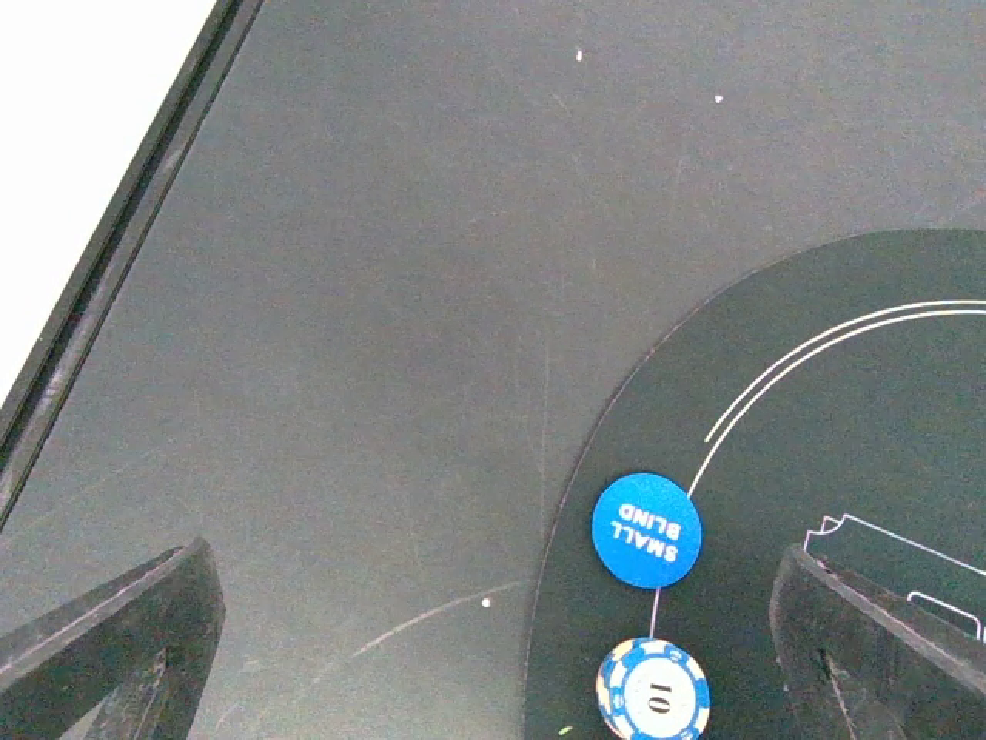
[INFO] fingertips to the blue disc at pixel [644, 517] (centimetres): 18
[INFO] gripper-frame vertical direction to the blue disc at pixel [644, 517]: down
